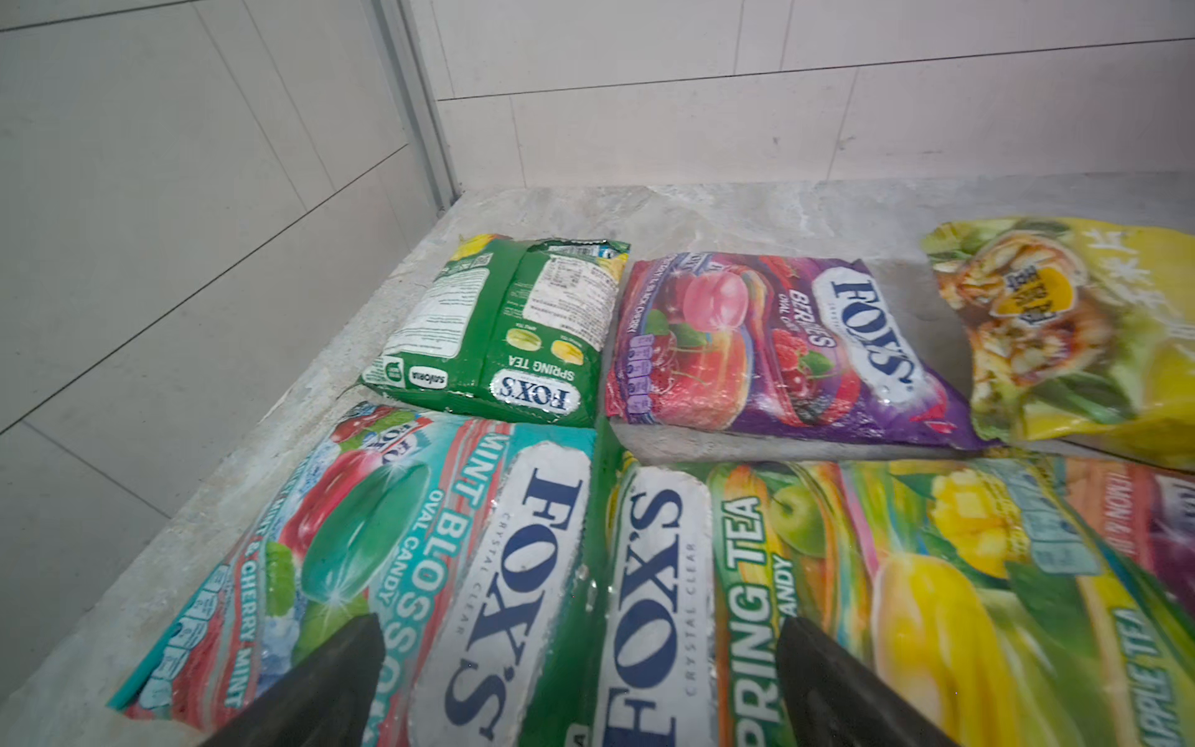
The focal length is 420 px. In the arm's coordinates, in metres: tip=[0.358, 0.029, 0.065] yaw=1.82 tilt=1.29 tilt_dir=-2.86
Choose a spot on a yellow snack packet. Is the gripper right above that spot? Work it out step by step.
Yellow snack packet: at (1065, 337)
Going straight down, the gripper lands at: (587, 682)
Offset right in the image ≈ 0.192 m
Offset up in the image ≈ 0.098 m
Image right, in the arm's axes = (cos(yaw), sin(yaw)) = (cos(1.82), sin(1.82)) = (-0.247, 0.969)
Image up, in the arm's axes = (-sin(yaw), cos(yaw)) = (-0.969, -0.247)
Move = offset right × image right + offset up × image up = 0.192 × (-0.247, 0.969) + 0.098 × (-0.969, -0.247) = (-0.142, 0.162) m
Goal = tip + move = (0.358, 0.029) + (-0.142, 0.162) = (0.216, 0.191) m
Distance to move = √((-0.142)² + 0.162²) = 0.215 m
Lined up (within 0.02 m)? 0.215 ≥ 0.02, so no
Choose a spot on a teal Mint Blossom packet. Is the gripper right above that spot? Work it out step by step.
Teal Mint Blossom packet: at (387, 549)
Going straight down, the gripper lands at: (587, 682)
Offset right in the image ≈ -0.066 m
Offset up in the image ≈ 0.037 m
Image right, in the arm's axes = (cos(yaw), sin(yaw)) = (cos(1.82), sin(1.82)) = (-0.247, 0.969)
Image up, in the arm's axes = (-sin(yaw), cos(yaw)) = (-0.969, -0.247)
Move = offset right × image right + offset up × image up = -0.066 × (-0.247, 0.969) + 0.037 × (-0.969, -0.247) = (-0.020, -0.073) m
Goal = tip + move = (0.358, 0.029) + (-0.020, -0.073) = (0.338, -0.044) m
Distance to move = √((-0.020)² + (-0.073)²) = 0.076 m
Lined up (within 0.02 m)? 0.076 ≥ 0.02, so no
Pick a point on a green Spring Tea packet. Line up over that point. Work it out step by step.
Green Spring Tea packet: at (499, 331)
Going straight down, the gripper lands at: (587, 682)
Offset right in the image ≈ -0.042 m
Offset up in the image ≈ 0.150 m
Image right, in the arm's axes = (cos(yaw), sin(yaw)) = (cos(1.82), sin(1.82)) = (-0.247, 0.969)
Image up, in the arm's axes = (-sin(yaw), cos(yaw)) = (-0.969, -0.247)
Move = offset right × image right + offset up × image up = -0.042 × (-0.247, 0.969) + 0.150 × (-0.969, -0.247) = (-0.135, -0.078) m
Goal = tip + move = (0.358, 0.029) + (-0.135, -0.078) = (0.223, -0.049) m
Distance to move = √((-0.135)² + (-0.078)²) = 0.156 m
Lined up already (within 0.02 m)? 0.156 ≥ 0.02, so no
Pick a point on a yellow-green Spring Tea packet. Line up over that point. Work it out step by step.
Yellow-green Spring Tea packet: at (907, 583)
Going straight down, the gripper lands at: (587, 682)
Offset right in the image ≈ 0.091 m
Offset up in the image ≈ 0.016 m
Image right, in the arm's axes = (cos(yaw), sin(yaw)) = (cos(1.82), sin(1.82)) = (-0.247, 0.969)
Image up, in the arm's axes = (-sin(yaw), cos(yaw)) = (-0.969, -0.247)
Move = offset right × image right + offset up × image up = 0.091 × (-0.247, 0.969) + 0.016 × (-0.969, -0.247) = (-0.038, 0.084) m
Goal = tip + move = (0.358, 0.029) + (-0.038, 0.084) = (0.320, 0.113) m
Distance to move = √((-0.038)² + 0.084²) = 0.092 m
Lined up already (within 0.02 m)? 0.092 ≥ 0.02, so no
